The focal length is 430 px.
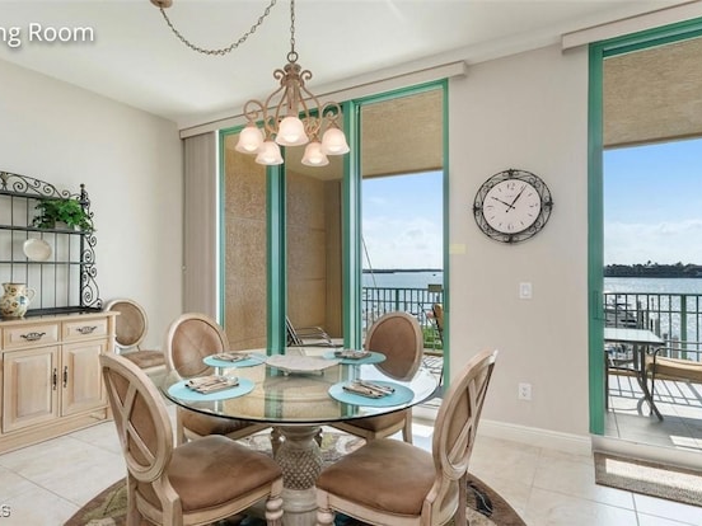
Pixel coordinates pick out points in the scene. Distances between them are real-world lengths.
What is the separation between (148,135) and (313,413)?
3872mm

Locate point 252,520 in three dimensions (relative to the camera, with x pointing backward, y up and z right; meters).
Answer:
(-2.09, -1.27, -0.49)

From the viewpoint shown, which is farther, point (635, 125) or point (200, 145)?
point (200, 145)

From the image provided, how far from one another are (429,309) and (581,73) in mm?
2059

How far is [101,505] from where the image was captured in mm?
2207

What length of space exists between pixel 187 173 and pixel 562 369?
409 centimetres

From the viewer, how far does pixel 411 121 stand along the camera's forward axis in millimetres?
3829

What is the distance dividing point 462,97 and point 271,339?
2816 millimetres

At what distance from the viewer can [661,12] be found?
273 cm

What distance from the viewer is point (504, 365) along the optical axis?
3.21 m

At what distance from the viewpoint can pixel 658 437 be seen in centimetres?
290

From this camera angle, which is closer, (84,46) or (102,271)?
(84,46)

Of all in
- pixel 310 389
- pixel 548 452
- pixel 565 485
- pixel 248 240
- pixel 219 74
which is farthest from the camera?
pixel 248 240

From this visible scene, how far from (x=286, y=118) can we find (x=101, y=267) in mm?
2873

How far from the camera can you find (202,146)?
4.61 meters

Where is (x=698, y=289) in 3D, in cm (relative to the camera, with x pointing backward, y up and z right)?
(-285, -17, 223)

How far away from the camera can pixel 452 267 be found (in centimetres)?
341

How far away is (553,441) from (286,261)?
2.73m

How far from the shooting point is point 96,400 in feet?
11.1

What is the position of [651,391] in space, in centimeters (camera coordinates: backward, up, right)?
(-304, -89, 207)

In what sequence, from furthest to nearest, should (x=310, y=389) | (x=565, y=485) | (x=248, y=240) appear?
1. (x=248, y=240)
2. (x=565, y=485)
3. (x=310, y=389)

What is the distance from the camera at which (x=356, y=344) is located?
3807 mm

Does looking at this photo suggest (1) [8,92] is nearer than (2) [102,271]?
Yes
